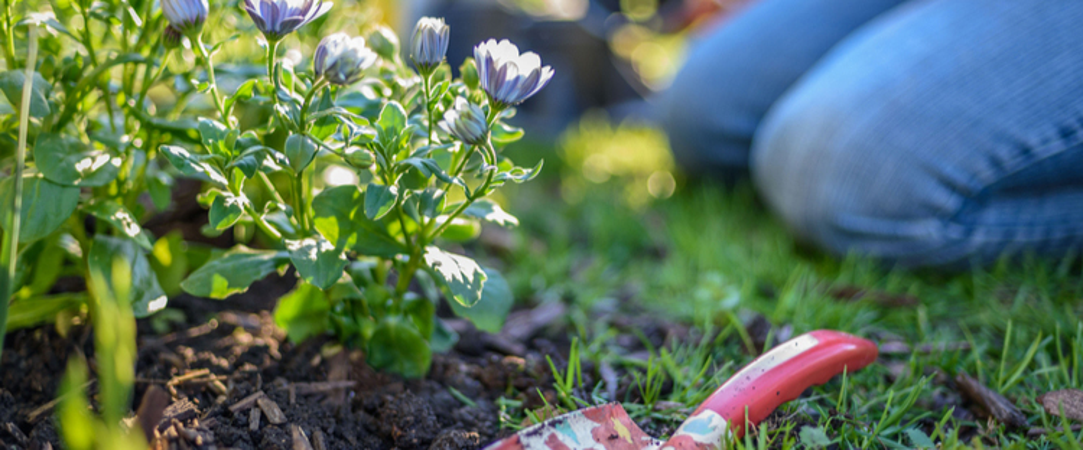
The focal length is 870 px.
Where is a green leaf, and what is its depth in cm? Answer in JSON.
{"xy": [233, 271], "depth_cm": 49.7}
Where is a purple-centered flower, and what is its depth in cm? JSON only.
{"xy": [509, 72], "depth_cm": 43.0}
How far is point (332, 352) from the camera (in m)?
0.57
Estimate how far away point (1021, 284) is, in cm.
71.8
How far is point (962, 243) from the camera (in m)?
0.71
